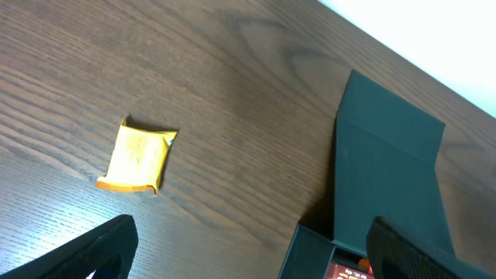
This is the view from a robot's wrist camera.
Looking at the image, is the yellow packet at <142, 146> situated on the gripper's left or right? left
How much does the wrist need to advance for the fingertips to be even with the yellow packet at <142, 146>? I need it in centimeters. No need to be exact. 17
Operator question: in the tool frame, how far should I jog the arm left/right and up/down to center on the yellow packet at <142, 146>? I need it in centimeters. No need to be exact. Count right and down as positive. (-12, 5)
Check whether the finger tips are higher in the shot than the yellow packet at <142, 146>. no
